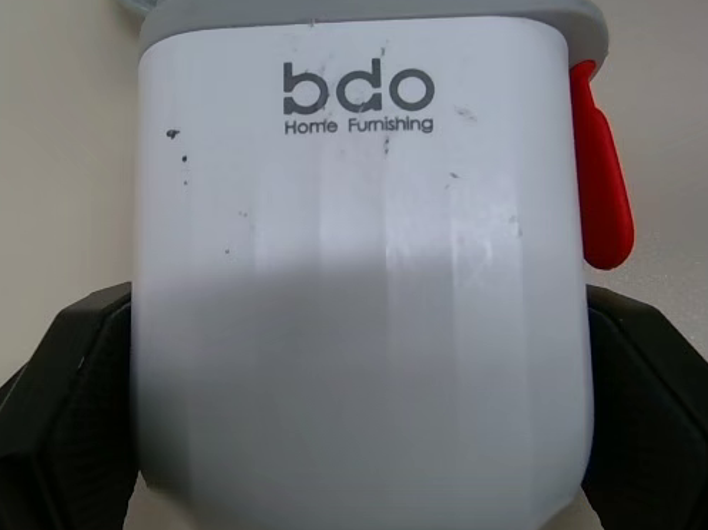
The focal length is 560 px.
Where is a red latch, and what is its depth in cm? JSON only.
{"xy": [606, 217], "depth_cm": 8.5}
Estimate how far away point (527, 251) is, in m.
0.07
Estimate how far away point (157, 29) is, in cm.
8.0
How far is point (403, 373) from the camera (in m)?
0.07
